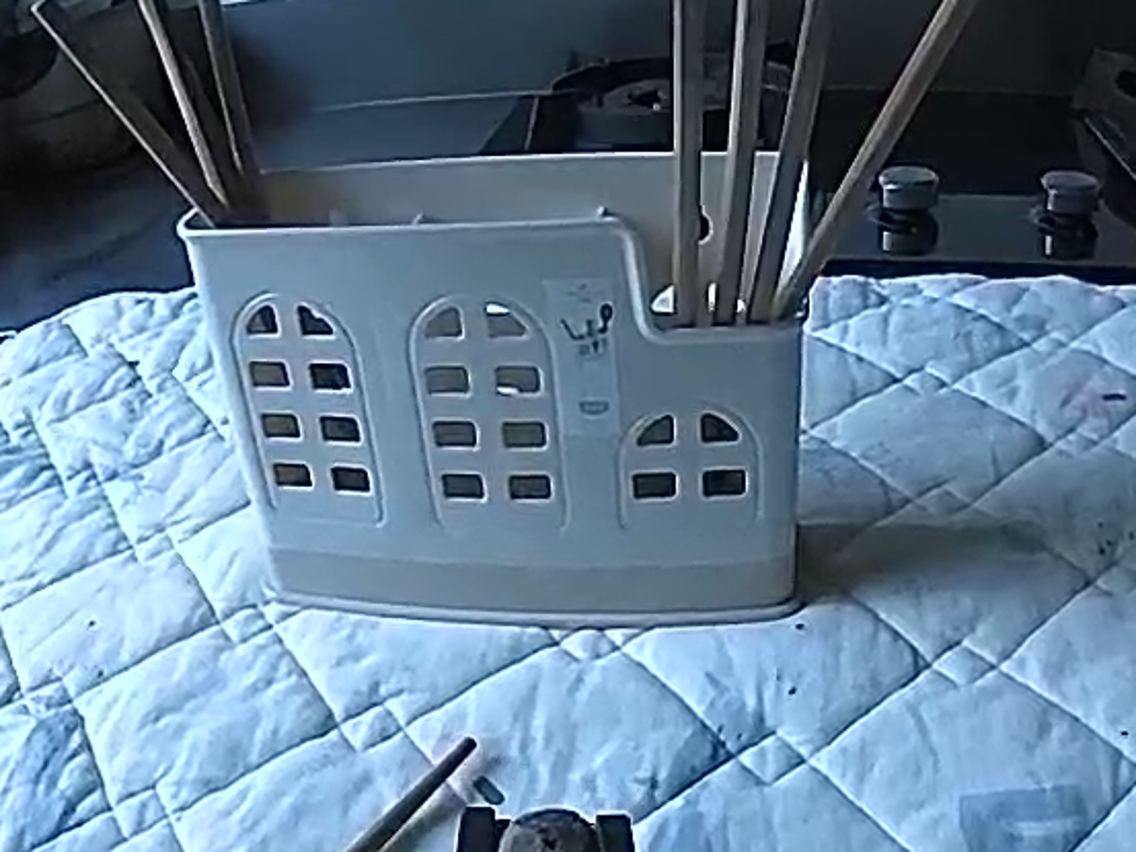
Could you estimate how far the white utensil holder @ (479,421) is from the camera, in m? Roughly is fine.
0.39

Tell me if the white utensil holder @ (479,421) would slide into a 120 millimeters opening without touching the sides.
no

